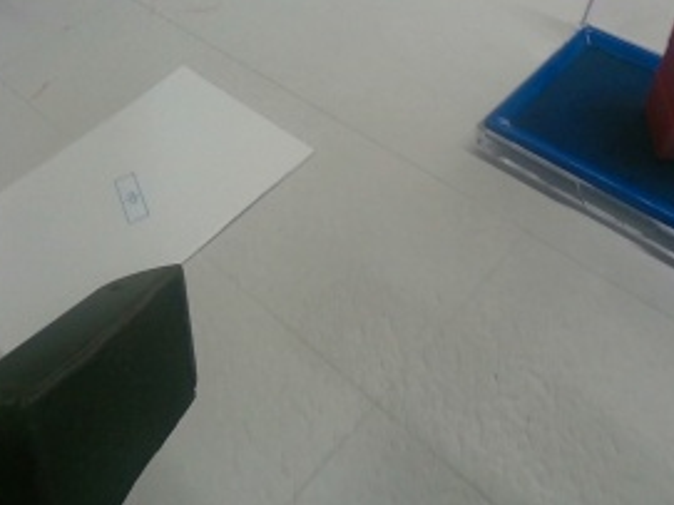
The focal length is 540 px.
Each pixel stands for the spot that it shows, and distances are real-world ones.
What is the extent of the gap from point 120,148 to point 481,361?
0.676ft

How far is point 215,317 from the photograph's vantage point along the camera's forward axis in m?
0.221

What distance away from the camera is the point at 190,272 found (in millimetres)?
235

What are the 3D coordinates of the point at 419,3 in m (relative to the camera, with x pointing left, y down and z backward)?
(-0.048, -0.144, -0.309)

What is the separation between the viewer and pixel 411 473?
0.571 feet

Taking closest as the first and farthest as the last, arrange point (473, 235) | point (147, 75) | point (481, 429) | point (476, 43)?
1. point (481, 429)
2. point (473, 235)
3. point (476, 43)
4. point (147, 75)

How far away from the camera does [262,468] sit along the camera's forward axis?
18.6 cm

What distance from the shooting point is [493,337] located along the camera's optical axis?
0.193 m

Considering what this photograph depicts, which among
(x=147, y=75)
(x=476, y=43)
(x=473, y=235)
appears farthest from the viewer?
(x=147, y=75)

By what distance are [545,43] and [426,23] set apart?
67mm

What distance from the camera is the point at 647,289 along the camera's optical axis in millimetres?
190

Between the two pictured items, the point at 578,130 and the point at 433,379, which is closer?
the point at 433,379

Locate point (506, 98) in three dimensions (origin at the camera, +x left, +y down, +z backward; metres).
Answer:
(-0.076, -0.069, -0.235)

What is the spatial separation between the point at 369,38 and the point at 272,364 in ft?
0.625

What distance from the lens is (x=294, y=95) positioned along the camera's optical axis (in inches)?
11.14

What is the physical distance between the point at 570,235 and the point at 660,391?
0.068 metres

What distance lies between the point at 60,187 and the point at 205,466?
160 mm

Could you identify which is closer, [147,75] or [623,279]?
[623,279]

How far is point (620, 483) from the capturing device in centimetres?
15.9

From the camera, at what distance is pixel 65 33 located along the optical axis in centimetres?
35.0

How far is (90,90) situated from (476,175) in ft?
0.714

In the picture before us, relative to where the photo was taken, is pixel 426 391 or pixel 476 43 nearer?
pixel 426 391

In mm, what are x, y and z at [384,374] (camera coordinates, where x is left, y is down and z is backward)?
(-18, 44, -194)
